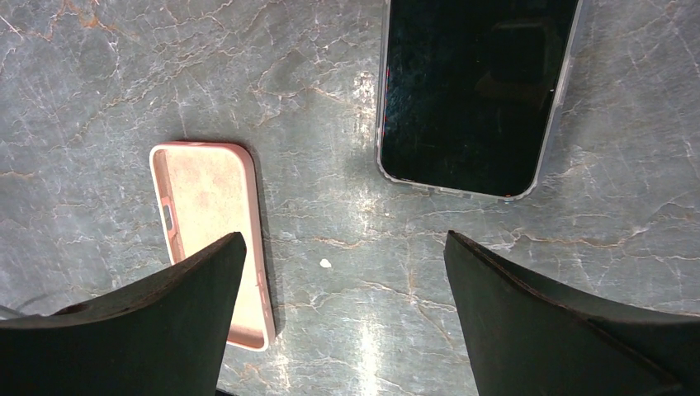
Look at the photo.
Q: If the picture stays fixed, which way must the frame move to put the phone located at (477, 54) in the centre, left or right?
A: right
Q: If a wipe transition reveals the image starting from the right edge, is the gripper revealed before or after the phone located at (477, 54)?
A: after
